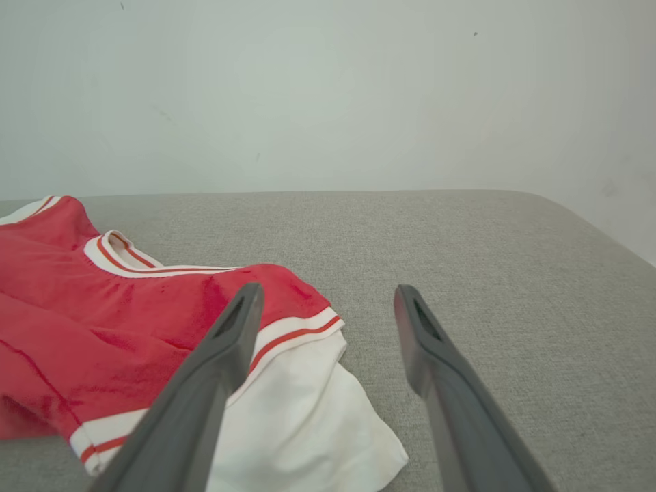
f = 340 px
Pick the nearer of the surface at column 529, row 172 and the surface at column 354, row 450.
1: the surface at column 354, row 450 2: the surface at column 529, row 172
1: the surface at column 354, row 450
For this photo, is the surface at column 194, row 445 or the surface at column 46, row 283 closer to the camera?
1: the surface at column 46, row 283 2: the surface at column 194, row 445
2: the surface at column 194, row 445
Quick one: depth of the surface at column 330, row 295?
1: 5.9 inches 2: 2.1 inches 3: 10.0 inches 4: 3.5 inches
3: 10.0 inches
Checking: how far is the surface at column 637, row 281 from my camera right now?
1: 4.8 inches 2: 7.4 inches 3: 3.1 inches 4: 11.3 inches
4: 11.3 inches
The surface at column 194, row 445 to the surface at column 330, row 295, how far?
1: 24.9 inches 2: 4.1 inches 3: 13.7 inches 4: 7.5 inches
4: 7.5 inches
